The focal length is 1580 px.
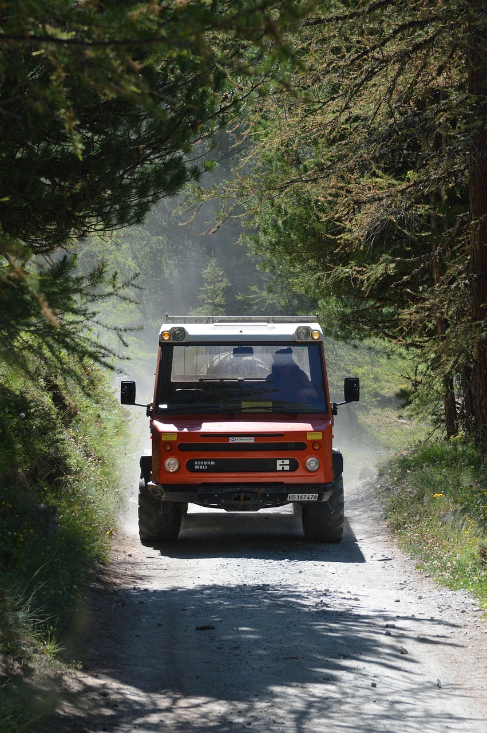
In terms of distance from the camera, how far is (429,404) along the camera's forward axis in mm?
32875

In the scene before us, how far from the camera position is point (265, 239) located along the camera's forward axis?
31672 mm

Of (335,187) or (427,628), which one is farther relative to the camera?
(335,187)

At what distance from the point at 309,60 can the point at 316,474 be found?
609cm

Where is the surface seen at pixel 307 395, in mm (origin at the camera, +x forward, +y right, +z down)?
(19969, 808, 364)

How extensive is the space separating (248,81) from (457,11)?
3.44m

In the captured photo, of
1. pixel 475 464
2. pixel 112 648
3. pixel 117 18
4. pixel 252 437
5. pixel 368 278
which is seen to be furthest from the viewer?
pixel 368 278

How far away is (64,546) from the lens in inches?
607

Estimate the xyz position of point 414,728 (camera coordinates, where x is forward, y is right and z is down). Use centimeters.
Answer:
(862, 93, 197)

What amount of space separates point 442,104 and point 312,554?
21.3 ft

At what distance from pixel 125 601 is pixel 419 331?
15.1 meters

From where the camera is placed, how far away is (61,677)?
33.4 ft

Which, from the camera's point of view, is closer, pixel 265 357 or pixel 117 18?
pixel 117 18

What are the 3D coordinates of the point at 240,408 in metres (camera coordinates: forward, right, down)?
(19.70, -0.04, 0.52)

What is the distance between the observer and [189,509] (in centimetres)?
2619

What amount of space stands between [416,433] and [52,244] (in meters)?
37.8

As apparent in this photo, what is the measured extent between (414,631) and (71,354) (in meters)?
3.50

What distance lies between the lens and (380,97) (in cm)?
2245

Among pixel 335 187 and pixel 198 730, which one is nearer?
pixel 198 730

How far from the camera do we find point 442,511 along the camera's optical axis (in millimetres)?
20281

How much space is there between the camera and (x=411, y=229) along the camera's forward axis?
25.2 metres

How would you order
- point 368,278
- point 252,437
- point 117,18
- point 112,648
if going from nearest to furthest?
point 117,18 → point 112,648 → point 252,437 → point 368,278

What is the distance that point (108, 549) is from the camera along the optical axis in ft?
61.9
